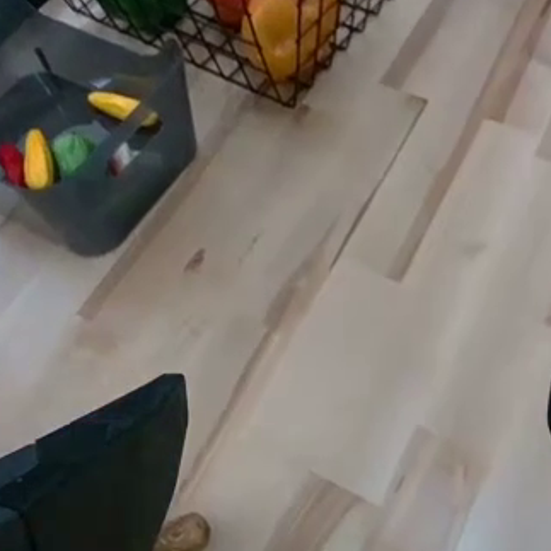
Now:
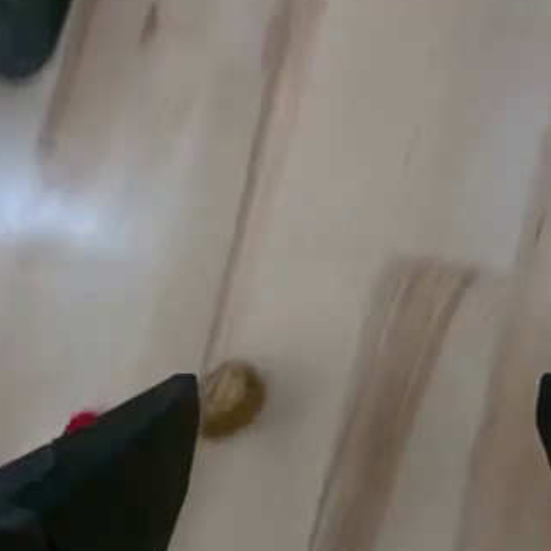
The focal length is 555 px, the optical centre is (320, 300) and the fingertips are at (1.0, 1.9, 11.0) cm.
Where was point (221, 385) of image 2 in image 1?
[186, 528]
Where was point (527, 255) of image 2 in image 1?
[389, 499]
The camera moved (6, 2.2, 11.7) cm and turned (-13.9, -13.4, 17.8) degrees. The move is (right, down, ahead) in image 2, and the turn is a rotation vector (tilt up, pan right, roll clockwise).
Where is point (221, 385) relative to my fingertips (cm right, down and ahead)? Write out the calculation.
In image 1: (186, 528)
Lens distortion: small
Corrected for the turn = (186, 528) rotated by (13.9, 13.4, -17.8) degrees = (371, 389)
Shift in x = 371 - 221 = 150 px
Pixels from centre = 371 - 320 = 51 px
Depth = (focal length × move right - pixels from centre × move ahead) / shift = (555 × 6 - 51 × 11.7) / 150 = (3330 - 596.7) / 150 = 2733.3 / 150 = 18.2 cm
Right of the camera = (x - centre x) × depth / focal length = (221 - 320) × 18.2 / 555 = -3.2 cm
Down from the camera = (y - centre y) × depth / focal length = (385 - 300) × 18.2 / 555 = 2.8 cm
Offset = (right, down, depth) - fingertips = (-3.2, 2.8, 18.2) - (1.0, 1.9, 11.0) = (-4.2, 0.9, 7.2) cm
Would the fingertips close on that exact spot? no
